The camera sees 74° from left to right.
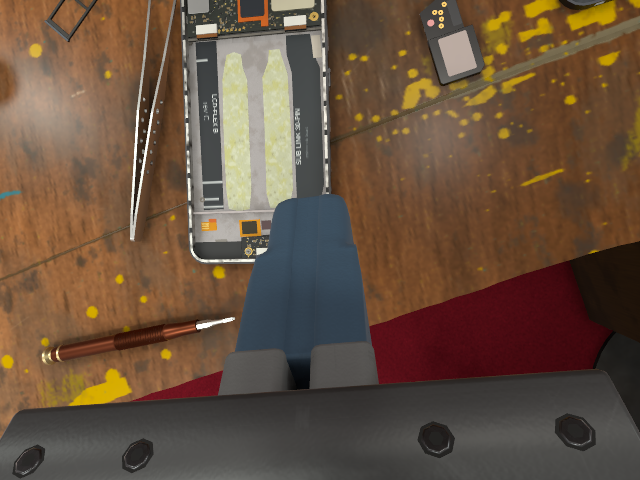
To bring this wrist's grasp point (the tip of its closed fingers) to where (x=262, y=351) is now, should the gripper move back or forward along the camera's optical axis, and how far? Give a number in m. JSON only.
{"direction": "back", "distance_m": 0.052}

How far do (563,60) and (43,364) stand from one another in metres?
0.307

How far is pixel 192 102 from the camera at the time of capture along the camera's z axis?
21.8 centimetres

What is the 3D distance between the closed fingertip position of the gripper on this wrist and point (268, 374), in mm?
60

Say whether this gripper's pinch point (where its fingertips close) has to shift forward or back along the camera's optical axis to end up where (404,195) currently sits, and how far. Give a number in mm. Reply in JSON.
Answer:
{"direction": "forward", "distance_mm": 75}

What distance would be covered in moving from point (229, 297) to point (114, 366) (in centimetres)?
7.6

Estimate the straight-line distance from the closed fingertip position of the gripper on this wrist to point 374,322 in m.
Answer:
0.092

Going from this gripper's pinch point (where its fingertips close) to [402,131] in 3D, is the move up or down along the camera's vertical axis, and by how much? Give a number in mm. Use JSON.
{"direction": "up", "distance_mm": 54}

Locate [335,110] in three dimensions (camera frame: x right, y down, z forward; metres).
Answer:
(0.008, -0.063, 0.210)

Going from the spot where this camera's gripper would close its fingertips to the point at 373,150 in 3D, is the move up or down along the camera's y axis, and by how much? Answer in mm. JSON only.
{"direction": "up", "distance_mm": 45}

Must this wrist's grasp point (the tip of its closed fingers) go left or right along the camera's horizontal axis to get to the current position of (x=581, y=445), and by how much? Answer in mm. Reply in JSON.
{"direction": "right", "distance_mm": 33}

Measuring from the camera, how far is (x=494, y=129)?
0.655 feet

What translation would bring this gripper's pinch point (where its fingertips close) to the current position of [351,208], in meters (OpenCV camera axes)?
(0.015, -0.017, 0.079)

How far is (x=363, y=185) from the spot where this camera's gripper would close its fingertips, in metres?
0.085

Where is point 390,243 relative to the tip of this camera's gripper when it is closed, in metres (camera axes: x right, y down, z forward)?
(0.034, 0.000, 0.077)

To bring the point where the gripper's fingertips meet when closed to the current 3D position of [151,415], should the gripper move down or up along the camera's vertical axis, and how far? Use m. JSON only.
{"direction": "down", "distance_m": 0.026}

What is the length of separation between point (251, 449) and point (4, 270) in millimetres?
243

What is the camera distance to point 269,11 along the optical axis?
0.682ft

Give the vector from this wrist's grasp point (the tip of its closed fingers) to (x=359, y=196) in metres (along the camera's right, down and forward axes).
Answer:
(0.019, -0.023, 0.078)

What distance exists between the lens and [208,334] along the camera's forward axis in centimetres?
22.3
